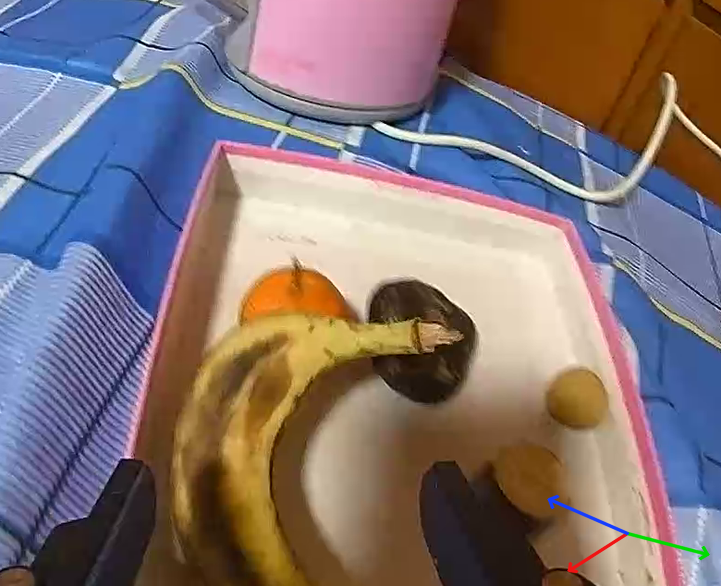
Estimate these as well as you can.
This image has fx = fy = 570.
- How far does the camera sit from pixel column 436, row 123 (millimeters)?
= 382
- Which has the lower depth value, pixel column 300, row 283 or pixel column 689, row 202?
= pixel column 300, row 283
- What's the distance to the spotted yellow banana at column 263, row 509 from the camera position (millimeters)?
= 145
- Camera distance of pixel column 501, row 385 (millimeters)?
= 240
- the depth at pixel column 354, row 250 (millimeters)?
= 271
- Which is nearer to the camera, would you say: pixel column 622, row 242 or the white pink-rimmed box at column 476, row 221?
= white pink-rimmed box at column 476, row 221
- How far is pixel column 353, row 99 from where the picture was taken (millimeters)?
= 337
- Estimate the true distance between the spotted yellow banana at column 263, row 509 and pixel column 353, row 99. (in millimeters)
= 263
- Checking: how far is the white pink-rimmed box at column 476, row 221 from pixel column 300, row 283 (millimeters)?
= 125
